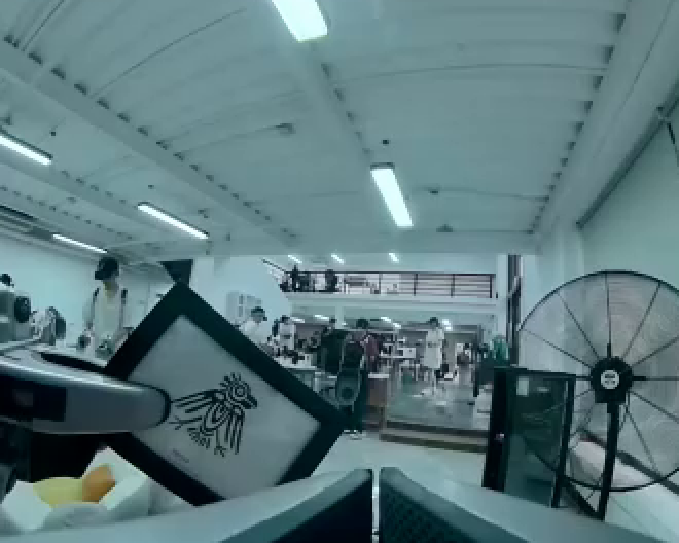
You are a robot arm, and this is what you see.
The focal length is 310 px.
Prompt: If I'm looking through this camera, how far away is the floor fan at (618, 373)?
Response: roughly 79 centimetres

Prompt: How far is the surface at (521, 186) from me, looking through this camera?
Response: roughly 291 centimetres

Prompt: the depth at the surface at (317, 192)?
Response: roughly 372 centimetres

